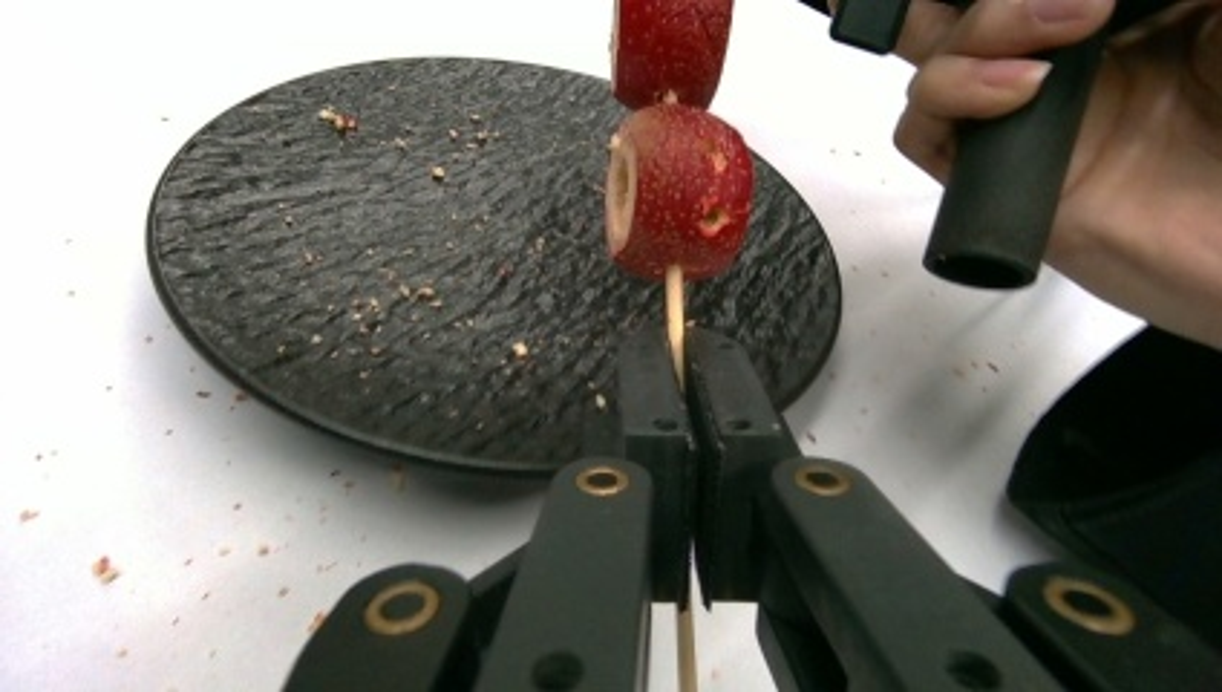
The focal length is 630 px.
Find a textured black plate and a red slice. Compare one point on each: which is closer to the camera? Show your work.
Textured black plate: at (358, 278), depth ≈ 17.8 cm
Red slice: at (681, 171), depth ≈ 9.4 cm
Compare the depths: 9.4 < 17.8
Answer: red slice
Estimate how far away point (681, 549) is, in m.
0.079
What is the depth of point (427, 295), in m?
0.181
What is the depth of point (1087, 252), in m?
0.146
